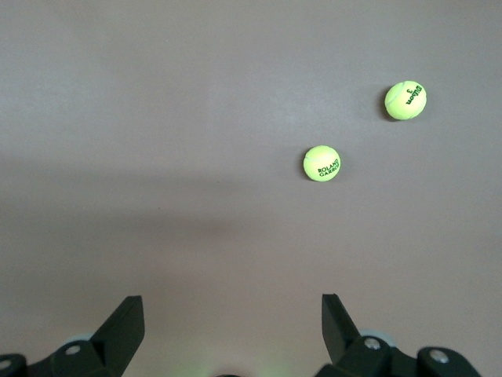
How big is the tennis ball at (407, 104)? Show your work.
Real size: about 6.7 cm
Edge pixels: (397, 83), (414, 116)
Size in pixels = sqrt((414 - 397)^2 + (116 - 83)^2) = 37 px
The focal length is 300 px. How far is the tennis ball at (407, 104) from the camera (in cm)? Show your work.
Depth = focal length * real size / size in pixels = 300 * 6.7 / 37 = 54.3 cm
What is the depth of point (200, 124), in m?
0.61
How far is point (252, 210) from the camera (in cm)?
63.5
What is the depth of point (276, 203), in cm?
63.2
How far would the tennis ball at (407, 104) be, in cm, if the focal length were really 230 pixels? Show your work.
Depth = focal length * real size / size in pixels = 230 * 6.7 / 37 = 41.6 cm
